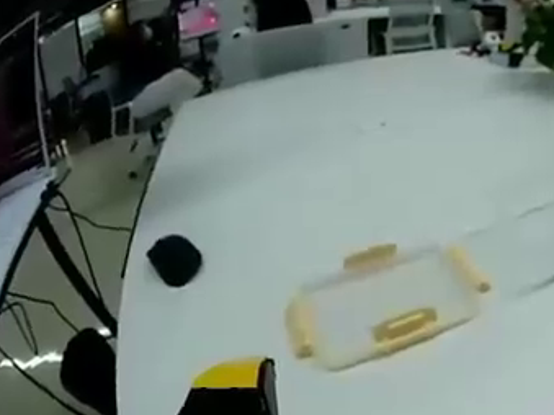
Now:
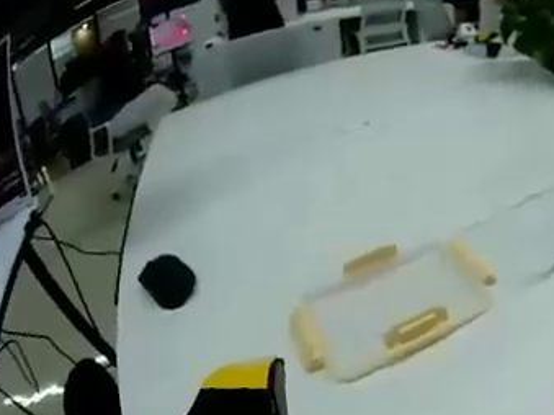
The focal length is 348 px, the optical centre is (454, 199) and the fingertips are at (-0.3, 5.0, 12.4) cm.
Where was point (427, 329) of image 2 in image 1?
[415, 327]
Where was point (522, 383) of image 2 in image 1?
[505, 388]
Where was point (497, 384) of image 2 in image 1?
[480, 387]
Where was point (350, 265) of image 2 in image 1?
[350, 260]
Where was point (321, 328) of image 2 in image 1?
[316, 319]
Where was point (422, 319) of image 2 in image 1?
[411, 317]
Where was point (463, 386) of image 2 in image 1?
[445, 386]
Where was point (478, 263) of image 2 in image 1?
[473, 271]
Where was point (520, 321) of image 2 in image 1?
[509, 329]
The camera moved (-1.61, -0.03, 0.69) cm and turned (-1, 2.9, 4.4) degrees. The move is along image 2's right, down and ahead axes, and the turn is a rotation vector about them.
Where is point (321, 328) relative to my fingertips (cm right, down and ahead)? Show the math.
Match in image 1: (316, 319)
Lens distortion: significant, but it mostly cancels in the depth
Without the rotation = (316, 319) rotated by (1, -2.9, -4.4) degrees = (306, 326)
Disparity in x = 306 - 321 = -15 px
Pixels from centre = 306 - 454 = -148 px
Depth = (focal length × move right - pixels from centre × move ahead) / disparity = (348 × (-1.61) - (-148) × 0.69) / (-15) = (-560.28 - (-102.12)) / (-15) = -458.16 / (-15) = 30.5 cm
Right of the camera ≈ -13.0 cm
Down from the camera ≈ 12.6 cm
Offset = (right, down, depth) - fingertips = (-13.0, 12.6, 30.5) - (-0.3, 5.0, 12.4) = (-12.7, 7.6, 18.1) cm
Between the fingers? no
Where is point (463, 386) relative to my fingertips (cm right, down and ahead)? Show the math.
Match in image 1: (445, 386)
Lens distortion: significant, but it mostly cancels in the depth
Without the rotation = (445, 386) rotated by (1, -2.9, -4.4) degrees = (442, 379)
Disparity in x = 442 - 463 = -21 px
Pixels from centre = 442 - 454 = -12 px
Depth = (focal length × move right - pixels from centre × move ahead) / disparity = (348 × (-1.61) - (-12) × 0.69) / (-21) = (-560.28 - (-8.28)) / (-21) = -552 / (-21) = 26.3 cm
Right of the camera ≈ 0.7 cm
Down from the camera ≈ 15.8 cm
Offset = (right, down, depth) - fingertips = (0.7, 15.8, 26.3) - (-0.3, 5.0, 12.4) = (1.0, 10.8, 13.9) cm
Between the fingers? no
